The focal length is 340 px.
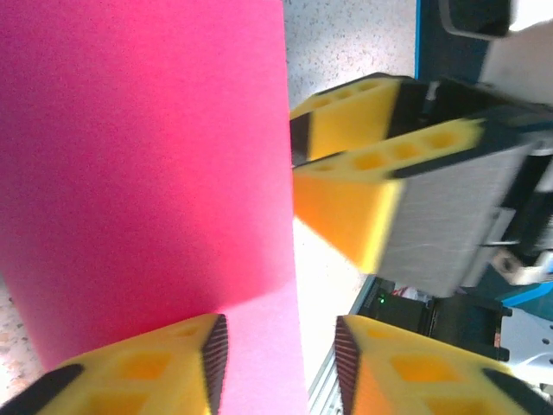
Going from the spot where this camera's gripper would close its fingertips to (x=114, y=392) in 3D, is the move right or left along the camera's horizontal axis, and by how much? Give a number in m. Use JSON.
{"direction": "left", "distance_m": 0.029}

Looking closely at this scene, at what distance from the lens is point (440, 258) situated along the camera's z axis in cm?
11.0

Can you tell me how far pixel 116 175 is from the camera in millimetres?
78

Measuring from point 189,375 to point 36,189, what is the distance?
52 millimetres

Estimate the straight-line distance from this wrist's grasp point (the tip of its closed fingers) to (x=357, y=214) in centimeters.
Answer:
4.1

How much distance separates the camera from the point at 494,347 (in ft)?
1.119

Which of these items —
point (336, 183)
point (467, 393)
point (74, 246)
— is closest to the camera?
point (467, 393)

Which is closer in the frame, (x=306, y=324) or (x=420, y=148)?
(x=420, y=148)

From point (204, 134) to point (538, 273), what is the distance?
0.424 feet

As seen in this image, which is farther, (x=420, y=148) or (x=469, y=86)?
(x=469, y=86)

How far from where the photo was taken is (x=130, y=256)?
0.086 m

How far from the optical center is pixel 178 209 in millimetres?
86

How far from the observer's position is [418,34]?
535 millimetres

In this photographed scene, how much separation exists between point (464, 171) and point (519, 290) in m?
0.665

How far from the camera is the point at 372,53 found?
0.344 meters

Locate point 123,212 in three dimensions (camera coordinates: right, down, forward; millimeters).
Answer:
(-37, 1, 81)

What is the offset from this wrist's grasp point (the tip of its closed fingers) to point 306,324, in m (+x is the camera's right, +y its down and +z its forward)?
(0.024, 0.066, 0.193)

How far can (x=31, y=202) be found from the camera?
0.074 meters

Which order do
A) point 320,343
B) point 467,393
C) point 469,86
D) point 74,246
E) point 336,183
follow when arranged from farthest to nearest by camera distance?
point 320,343 → point 469,86 → point 336,183 → point 74,246 → point 467,393

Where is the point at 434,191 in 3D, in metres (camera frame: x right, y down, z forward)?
(0.045, -0.004, 0.096)

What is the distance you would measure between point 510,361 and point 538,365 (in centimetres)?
2.3

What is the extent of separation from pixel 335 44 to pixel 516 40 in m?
0.165

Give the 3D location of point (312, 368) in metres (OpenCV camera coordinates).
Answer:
(0.033, 0.150, 0.312)

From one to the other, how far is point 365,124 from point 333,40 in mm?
140

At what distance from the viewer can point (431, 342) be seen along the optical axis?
7.1 centimetres

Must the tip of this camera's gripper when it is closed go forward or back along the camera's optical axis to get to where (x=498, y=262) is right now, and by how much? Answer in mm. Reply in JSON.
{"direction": "forward", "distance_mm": 39}
